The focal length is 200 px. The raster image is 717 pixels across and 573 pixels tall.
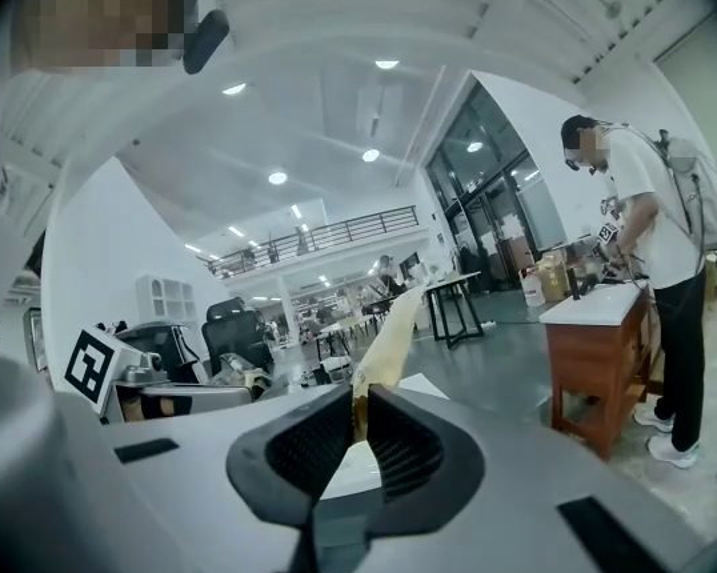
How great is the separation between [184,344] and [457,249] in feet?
21.240

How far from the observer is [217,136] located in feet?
12.895

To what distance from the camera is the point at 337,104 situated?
160.03 inches

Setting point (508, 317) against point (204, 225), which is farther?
point (204, 225)

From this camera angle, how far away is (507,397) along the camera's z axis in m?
1.021

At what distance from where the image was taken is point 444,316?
2.248 metres

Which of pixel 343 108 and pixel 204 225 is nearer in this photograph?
pixel 343 108

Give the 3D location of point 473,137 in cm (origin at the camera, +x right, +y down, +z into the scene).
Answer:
(288.6, -376.8, 399.6)

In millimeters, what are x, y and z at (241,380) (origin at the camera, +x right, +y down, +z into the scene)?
(-852, 682, 1285)

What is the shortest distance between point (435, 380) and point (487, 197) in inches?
189.56

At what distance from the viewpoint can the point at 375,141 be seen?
5.400 meters

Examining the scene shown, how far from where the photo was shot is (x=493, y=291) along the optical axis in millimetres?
4960

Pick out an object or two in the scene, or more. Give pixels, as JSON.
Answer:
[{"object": "box", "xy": [388, 331]}]

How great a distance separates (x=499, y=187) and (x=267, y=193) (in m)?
6.915

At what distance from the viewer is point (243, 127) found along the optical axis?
13.034ft

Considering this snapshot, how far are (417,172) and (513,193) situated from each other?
3912 millimetres

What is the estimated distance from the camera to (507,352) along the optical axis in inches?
63.06

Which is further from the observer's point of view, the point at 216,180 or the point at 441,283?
the point at 216,180
